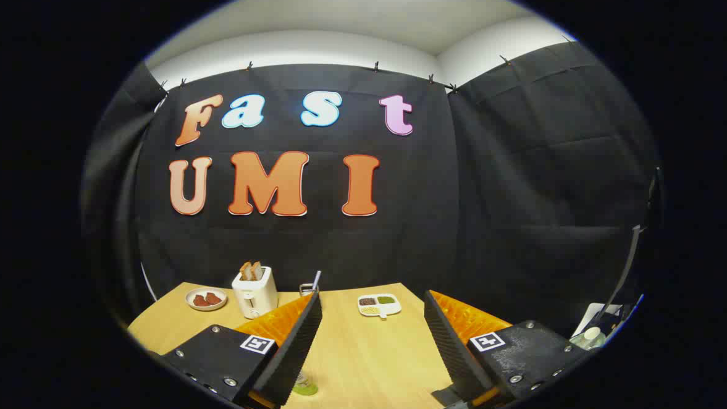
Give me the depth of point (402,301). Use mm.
677 mm.

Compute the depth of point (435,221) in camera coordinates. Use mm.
908 mm.

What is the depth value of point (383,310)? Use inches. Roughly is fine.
23 in.

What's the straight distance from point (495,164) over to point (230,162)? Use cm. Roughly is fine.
118 cm.

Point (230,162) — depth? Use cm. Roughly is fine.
74 cm.

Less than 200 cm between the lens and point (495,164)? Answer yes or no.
Yes.

